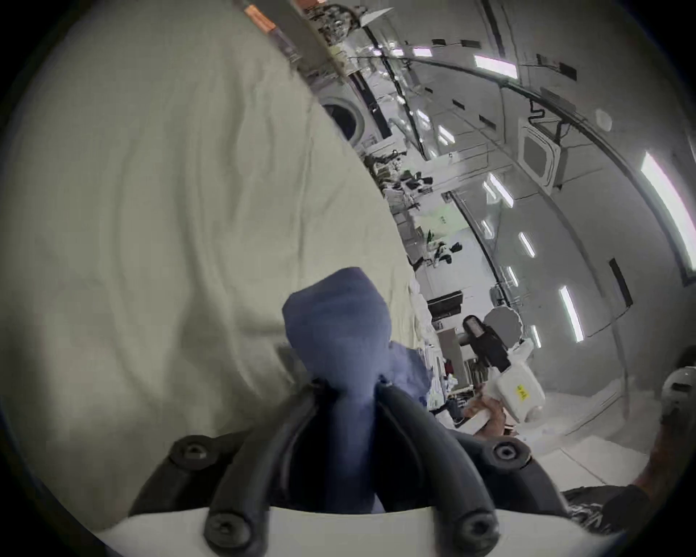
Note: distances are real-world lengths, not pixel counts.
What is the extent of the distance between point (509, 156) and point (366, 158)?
458.9 cm

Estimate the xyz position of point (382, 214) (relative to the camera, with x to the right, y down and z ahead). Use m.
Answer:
(0.148, -0.281, 0.866)

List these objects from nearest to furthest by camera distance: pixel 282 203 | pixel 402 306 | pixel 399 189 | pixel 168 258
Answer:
pixel 168 258 → pixel 282 203 → pixel 402 306 → pixel 399 189

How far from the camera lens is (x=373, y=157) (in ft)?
20.436

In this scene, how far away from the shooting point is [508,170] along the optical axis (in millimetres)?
5497

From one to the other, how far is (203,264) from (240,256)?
3.5 centimetres

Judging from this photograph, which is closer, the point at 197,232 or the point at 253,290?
the point at 197,232

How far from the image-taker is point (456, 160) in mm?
5650

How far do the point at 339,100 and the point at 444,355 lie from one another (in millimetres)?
3854

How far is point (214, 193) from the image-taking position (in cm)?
12.6

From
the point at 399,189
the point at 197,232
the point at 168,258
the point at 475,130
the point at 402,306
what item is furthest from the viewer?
the point at 475,130

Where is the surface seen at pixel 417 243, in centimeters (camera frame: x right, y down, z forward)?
(176.7, -90.7, 501.4)

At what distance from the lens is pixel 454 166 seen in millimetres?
5775

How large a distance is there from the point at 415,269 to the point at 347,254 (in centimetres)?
453.1

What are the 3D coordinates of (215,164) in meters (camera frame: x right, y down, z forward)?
(-0.108, -0.093, 0.129)

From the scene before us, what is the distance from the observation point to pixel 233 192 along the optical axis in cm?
14.5

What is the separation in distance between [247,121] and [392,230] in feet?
2.975

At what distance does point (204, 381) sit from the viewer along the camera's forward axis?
0.293ft

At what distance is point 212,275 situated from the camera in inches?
4.53

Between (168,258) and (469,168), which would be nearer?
(168,258)

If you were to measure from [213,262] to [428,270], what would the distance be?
551.7cm

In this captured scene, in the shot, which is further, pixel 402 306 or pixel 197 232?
pixel 402 306

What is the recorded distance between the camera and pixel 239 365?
0.379ft
